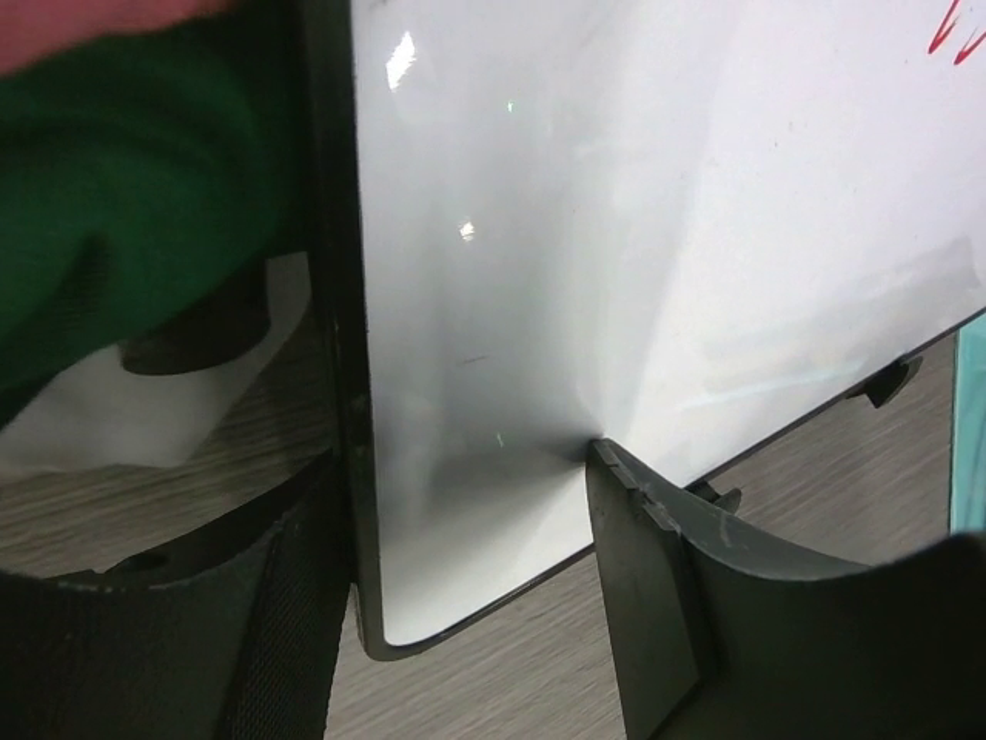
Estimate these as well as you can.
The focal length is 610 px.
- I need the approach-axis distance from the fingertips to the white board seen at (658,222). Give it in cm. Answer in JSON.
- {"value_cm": 2.0}
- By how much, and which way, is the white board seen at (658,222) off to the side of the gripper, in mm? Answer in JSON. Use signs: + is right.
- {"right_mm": 37}
